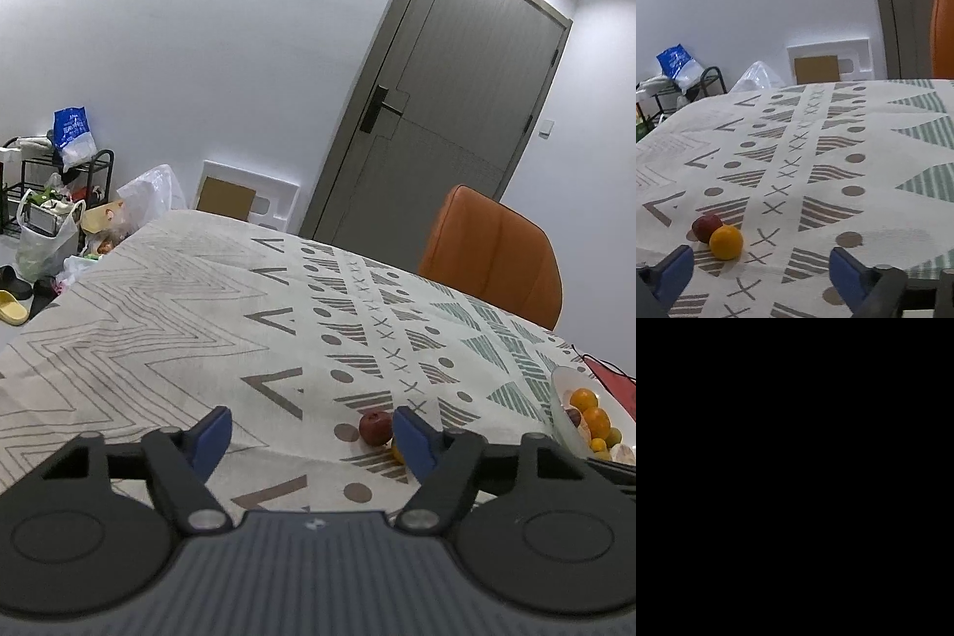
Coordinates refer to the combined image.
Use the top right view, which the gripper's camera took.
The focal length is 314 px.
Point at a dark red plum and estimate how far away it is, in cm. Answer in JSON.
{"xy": [706, 228], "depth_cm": 23.1}
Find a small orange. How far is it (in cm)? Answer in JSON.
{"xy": [725, 242], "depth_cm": 21.4}
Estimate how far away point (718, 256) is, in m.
0.219
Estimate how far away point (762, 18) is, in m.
1.560
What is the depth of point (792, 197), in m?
0.248
